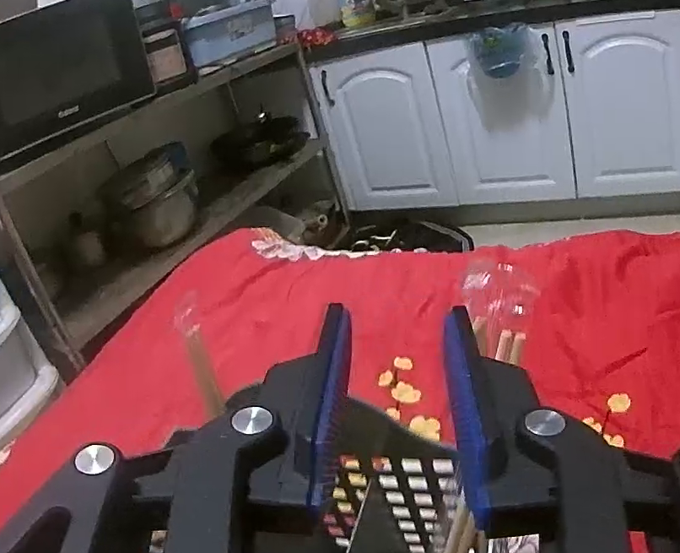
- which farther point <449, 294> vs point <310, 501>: point <449, 294>
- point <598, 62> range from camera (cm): 127.9
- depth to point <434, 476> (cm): 22.6
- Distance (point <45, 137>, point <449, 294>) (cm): 85.0
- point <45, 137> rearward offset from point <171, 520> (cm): 83.2
